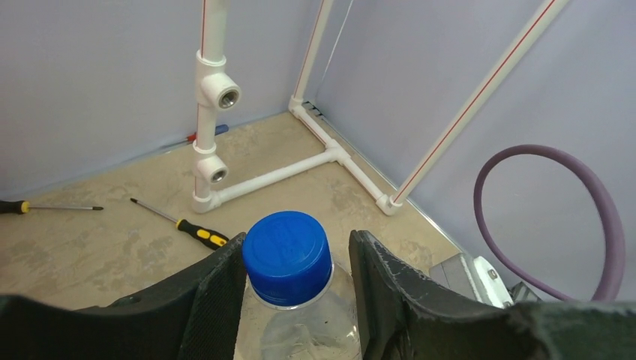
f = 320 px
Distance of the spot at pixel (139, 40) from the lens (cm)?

It's about 50.2 cm away.

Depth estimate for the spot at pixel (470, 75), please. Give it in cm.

65.9 cm or so.

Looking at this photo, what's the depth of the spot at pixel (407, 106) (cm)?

The spot at pixel (407, 106) sits about 78.7 cm away.

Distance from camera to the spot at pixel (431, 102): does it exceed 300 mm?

Yes.

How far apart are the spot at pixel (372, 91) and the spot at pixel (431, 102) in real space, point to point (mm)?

I'd say 168 mm.

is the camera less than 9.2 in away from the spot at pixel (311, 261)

Yes.

